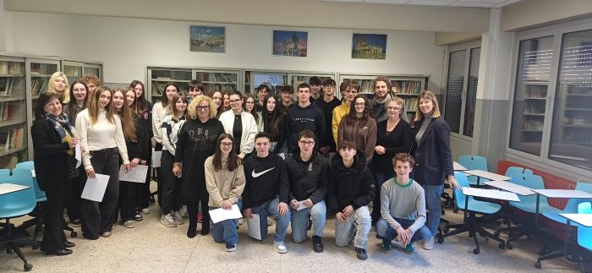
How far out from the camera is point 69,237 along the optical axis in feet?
12.5

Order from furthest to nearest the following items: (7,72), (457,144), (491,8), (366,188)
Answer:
1. (457,144)
2. (491,8)
3. (7,72)
4. (366,188)

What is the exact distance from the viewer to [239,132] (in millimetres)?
4152

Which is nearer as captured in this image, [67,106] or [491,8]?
[67,106]

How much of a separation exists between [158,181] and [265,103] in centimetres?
154

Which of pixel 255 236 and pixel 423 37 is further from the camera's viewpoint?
pixel 423 37

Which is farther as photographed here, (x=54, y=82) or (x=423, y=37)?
(x=423, y=37)

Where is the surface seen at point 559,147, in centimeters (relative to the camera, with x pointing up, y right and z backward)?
(-13, 319, -484)

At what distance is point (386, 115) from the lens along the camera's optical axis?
4145mm

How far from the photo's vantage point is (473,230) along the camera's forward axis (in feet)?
13.2

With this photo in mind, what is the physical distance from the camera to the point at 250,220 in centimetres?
382

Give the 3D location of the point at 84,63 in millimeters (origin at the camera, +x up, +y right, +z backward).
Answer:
(1218, -3548, -6695)

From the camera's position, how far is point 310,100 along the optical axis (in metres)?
4.74

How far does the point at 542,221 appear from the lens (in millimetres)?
4336

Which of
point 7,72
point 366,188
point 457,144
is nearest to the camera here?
point 366,188

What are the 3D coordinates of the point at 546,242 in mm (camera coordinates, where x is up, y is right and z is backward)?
(-1026, 2415, -3850)

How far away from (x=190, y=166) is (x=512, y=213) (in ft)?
11.8

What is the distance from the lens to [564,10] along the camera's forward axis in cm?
448

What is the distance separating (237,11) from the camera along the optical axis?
18.1ft

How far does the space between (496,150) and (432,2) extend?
2.37 metres

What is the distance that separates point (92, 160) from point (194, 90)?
1.47 metres

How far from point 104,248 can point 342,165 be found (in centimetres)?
229

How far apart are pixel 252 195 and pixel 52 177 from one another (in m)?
1.66
